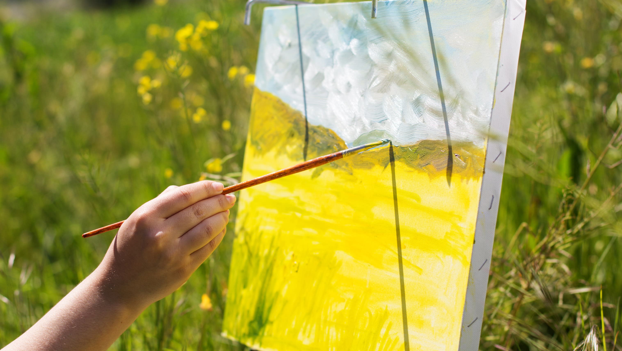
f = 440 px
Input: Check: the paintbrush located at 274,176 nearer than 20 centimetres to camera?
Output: No
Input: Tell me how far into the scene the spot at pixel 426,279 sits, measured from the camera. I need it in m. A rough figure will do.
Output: About 0.35 metres
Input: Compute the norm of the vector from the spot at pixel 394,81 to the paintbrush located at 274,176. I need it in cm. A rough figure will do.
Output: About 13 centimetres
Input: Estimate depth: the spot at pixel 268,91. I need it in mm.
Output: About 492 millimetres
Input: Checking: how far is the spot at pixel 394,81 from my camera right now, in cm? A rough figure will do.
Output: About 38 centimetres
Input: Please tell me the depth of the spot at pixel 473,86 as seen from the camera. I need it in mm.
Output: About 337 millimetres
